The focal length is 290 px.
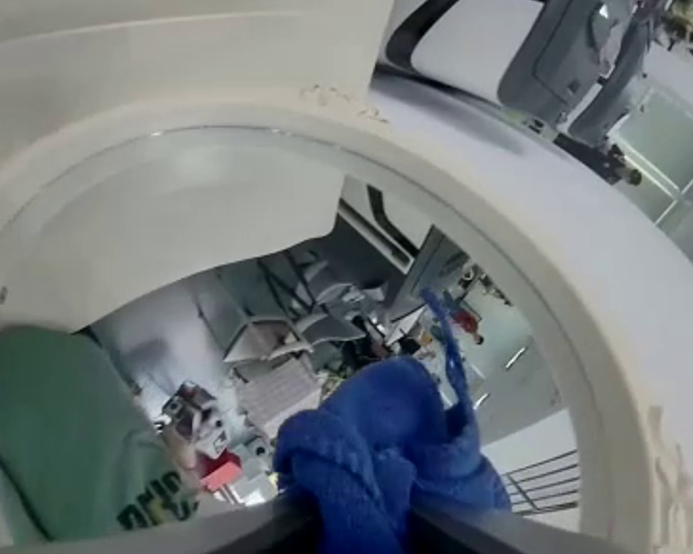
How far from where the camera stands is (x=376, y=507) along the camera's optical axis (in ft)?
0.233

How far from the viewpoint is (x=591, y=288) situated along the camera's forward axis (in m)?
0.223

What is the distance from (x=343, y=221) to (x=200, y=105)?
2.795ft

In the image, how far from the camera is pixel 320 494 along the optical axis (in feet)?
0.245

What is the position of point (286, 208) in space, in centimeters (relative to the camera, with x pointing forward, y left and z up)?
(81.3, 16.5, 19.2)

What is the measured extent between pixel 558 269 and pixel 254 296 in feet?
6.299

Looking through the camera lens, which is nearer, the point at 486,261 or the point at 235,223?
the point at 486,261

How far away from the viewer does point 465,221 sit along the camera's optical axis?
316 mm

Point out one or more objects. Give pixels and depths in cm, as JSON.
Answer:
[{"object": "blue cloth", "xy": [379, 459], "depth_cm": 8.4}]

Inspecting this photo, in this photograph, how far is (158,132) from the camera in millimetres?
327

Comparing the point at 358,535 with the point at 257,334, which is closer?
the point at 358,535

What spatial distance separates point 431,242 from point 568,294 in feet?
2.327

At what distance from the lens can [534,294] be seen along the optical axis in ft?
0.810

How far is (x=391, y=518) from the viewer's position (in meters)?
0.070

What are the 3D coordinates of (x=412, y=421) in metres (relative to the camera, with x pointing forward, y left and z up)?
(0.097, -0.025, -0.054)

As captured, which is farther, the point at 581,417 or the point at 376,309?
the point at 376,309

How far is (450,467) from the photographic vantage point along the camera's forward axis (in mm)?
86

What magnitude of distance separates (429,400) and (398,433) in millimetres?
19
